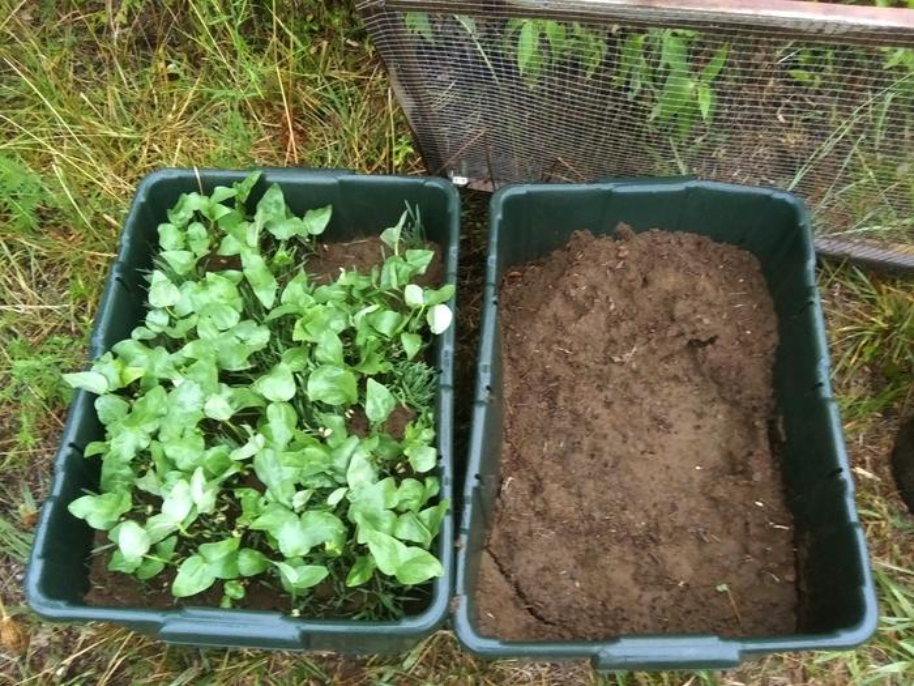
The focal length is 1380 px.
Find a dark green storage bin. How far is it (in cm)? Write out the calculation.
Location: (794, 392)
Edge pixels: (622, 184), (759, 655)
Apparent size = √((759 − 622)² + (655 − 184)²) = 491 px
Actual size ≈ 53.3 cm
Depth = focal length × actual size / apparent size = 1380 × 53.3 / 491 = 149.8 cm
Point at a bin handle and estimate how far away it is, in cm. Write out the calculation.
Location: (667, 653)
Edge pixels: (592, 659), (739, 651)
Apparent size = √((739 − 592)² + (659 − 651)²) = 147 px
Actual size ≈ 14.5 cm
Depth = focal length × actual size / apparent size = 1380 × 14.5 / 147 = 136.1 cm
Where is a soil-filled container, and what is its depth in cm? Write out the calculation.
Location: (665, 412)
Edge pixels: (633, 184), (677, 667)
Apparent size = √((677 − 633)² + (667 − 184)²) = 485 px
Actual size ≈ 53.8 cm
Depth = focal length × actual size / apparent size = 1380 × 53.8 / 485 = 153.1 cm
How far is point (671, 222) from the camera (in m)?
1.613
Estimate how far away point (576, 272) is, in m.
1.596
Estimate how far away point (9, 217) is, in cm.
184.6
